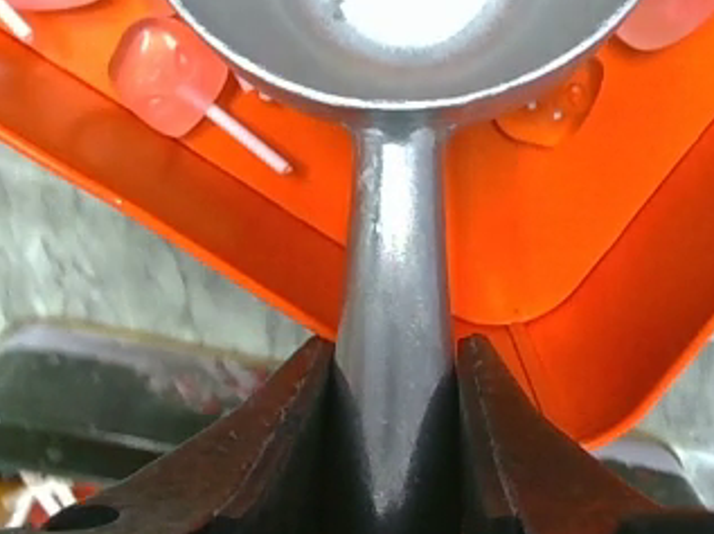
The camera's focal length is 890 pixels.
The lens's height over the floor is 18.8 cm.
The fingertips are 5.3 cm off the floor.
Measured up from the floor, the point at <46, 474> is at 5.4 cm.
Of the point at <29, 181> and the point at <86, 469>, the point at <86, 469> is higher.
